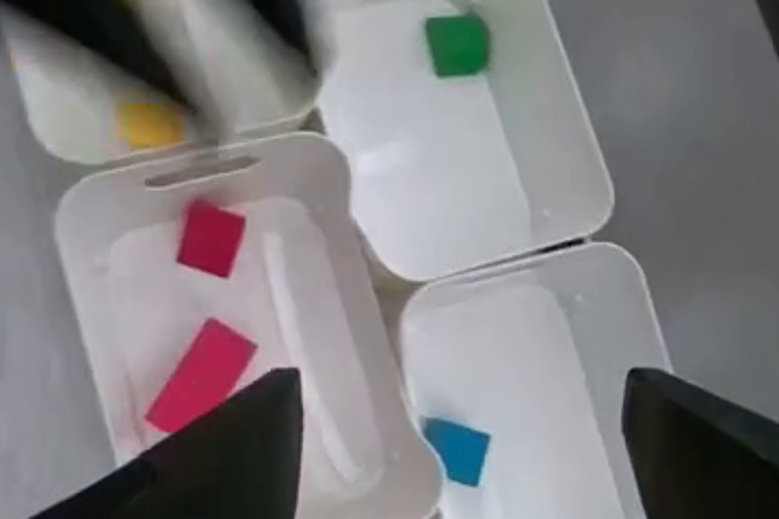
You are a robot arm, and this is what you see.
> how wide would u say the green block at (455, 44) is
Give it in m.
roughly 0.038m
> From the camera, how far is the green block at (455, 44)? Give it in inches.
roughly 17.5in
